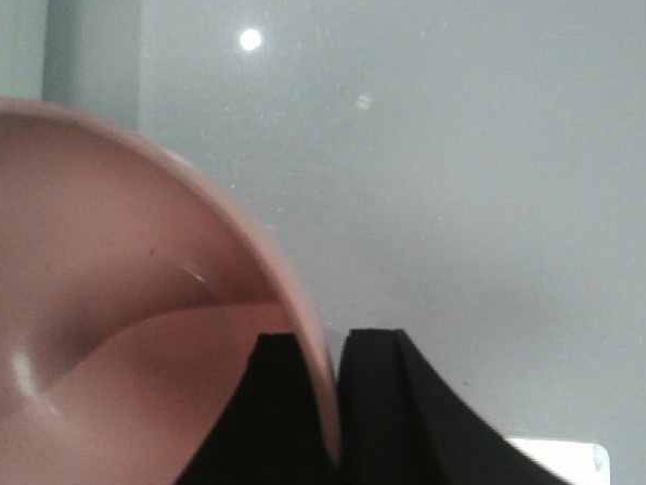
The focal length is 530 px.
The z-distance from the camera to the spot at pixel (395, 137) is 19.7 centimetres.
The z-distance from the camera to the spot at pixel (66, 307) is 14.7 centimetres.
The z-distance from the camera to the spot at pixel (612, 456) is 17.4 centimetres.
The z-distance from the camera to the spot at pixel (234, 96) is 21.1 centimetres.
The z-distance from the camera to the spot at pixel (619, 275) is 17.9 centimetres.
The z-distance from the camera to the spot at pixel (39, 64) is 19.3 centimetres.
